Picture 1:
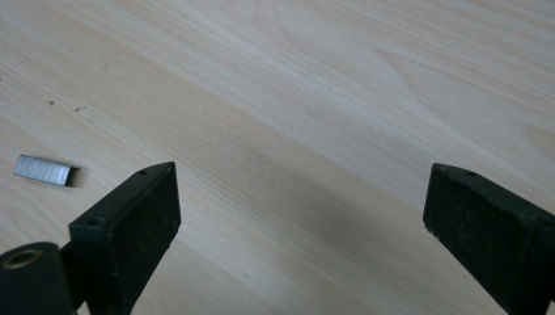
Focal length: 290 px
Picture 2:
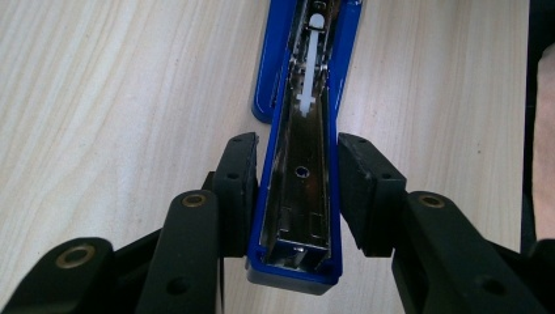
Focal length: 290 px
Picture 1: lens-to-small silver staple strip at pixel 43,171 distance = 16.8 cm
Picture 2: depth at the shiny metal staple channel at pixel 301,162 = 8.6 cm
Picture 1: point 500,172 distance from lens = 14.6 cm
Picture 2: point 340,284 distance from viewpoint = 15.2 cm
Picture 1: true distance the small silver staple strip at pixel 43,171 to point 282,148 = 14.2 cm
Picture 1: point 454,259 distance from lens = 14.2 cm
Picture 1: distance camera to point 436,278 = 14.1 cm
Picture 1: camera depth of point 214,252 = 15.6 cm
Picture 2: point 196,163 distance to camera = 15.8 cm
